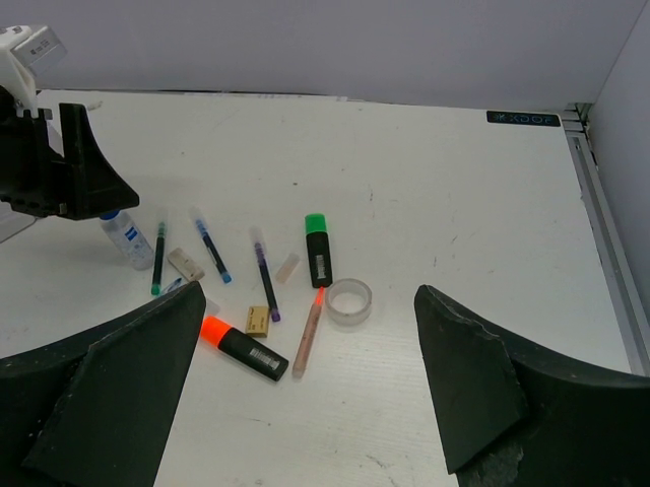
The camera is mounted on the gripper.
What forward distance along the gripper's axis separates the fingertips from the blue-capped bottle at (x=118, y=225)? Reply in plain English.
In the pointing direction, the distance still to close between the jaws and the blue-capped bottle at (x=118, y=225) is 8.4 inches.

gripper to the blue-capped bottle at (x=118, y=225): go left or go right? Reply in plain English.
With the gripper as reference, the blue-capped bottle at (x=118, y=225) sits to the left.

